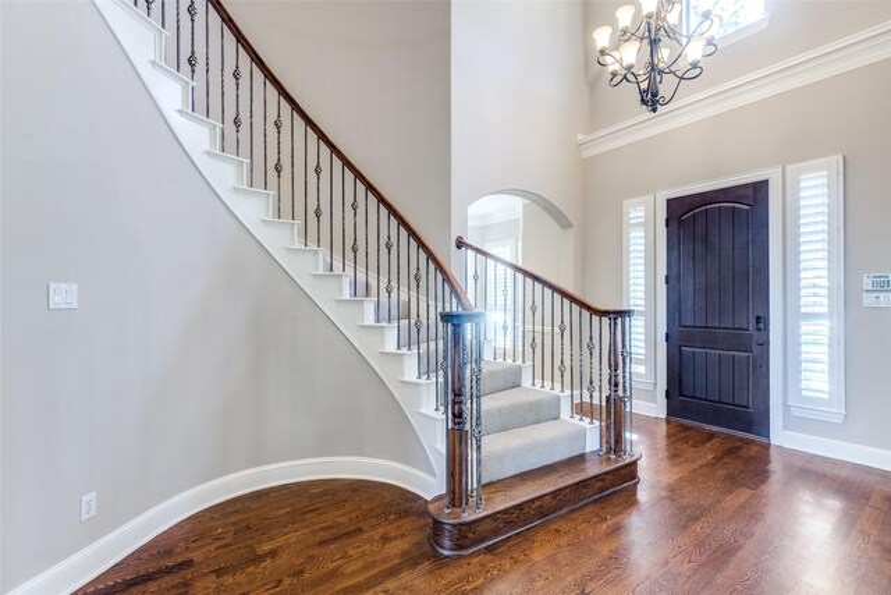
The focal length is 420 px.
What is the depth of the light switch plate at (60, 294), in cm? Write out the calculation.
Edges: (47, 295), (78, 295)
Real size ≈ 13.4 cm
Apparent size = 78 - 47 = 31 px
Distance from the camera = focal length · real size / apparent size = 420 · 13.4 / 31 = 181.5 cm
